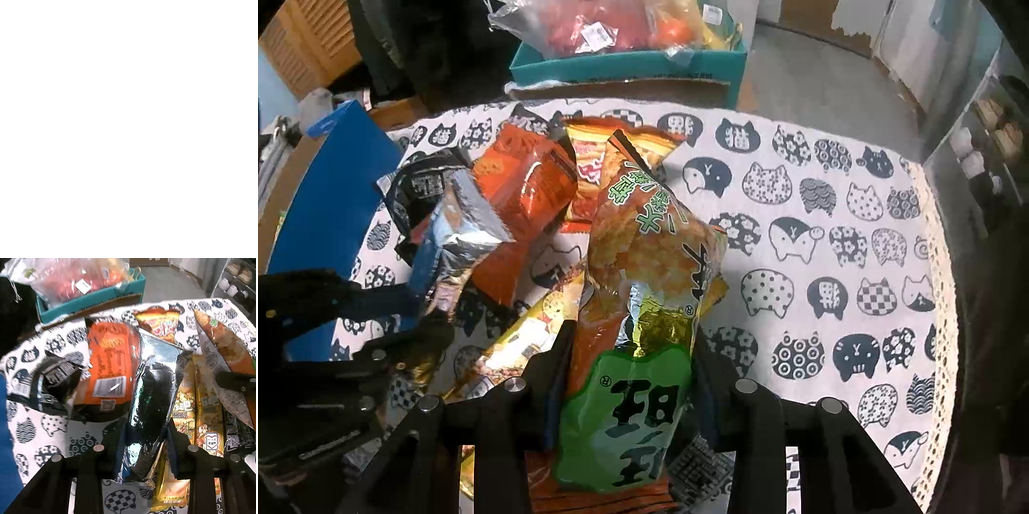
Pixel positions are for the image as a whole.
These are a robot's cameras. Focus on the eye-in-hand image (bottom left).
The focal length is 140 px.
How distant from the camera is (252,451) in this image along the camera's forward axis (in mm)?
135

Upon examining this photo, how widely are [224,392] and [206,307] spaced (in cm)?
27.5

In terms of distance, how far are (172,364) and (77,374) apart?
0.14 meters

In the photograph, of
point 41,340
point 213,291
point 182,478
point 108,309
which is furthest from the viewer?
point 213,291

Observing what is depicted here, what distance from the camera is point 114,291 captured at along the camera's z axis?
35.7 centimetres

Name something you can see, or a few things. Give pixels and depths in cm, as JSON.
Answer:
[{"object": "red-yellow bag", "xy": [162, 324], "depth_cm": 18.5}, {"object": "black bag", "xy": [47, 378], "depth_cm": 15.5}, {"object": "silver foil snack bag", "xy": [157, 390], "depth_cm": 10.3}, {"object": "orange bag", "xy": [108, 360], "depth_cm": 15.6}]

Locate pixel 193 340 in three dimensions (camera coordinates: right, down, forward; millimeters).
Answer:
(130, -93, 255)

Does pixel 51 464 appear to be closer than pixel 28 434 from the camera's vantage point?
Yes

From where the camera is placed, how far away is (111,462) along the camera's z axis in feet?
0.24

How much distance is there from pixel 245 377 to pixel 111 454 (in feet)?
0.42

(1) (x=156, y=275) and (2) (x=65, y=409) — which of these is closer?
(2) (x=65, y=409)

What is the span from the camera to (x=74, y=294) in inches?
12.00

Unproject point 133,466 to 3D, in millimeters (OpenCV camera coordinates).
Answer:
(3, 68, 108)

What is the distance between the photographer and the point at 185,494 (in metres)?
0.12

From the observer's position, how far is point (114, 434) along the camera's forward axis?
9.4 centimetres

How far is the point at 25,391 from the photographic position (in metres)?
0.14

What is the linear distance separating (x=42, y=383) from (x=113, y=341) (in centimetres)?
9.8

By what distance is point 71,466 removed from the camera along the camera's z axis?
69mm
